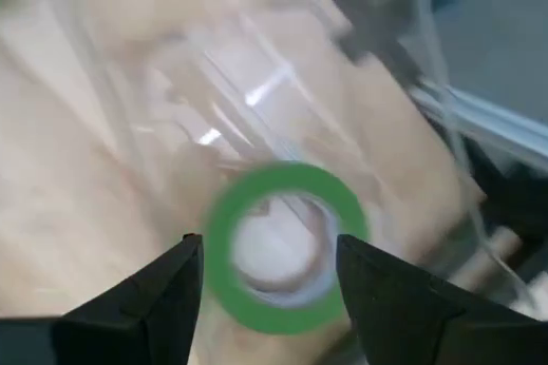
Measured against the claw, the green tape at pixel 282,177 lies right.
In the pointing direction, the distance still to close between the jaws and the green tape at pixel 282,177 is 11.8 cm.
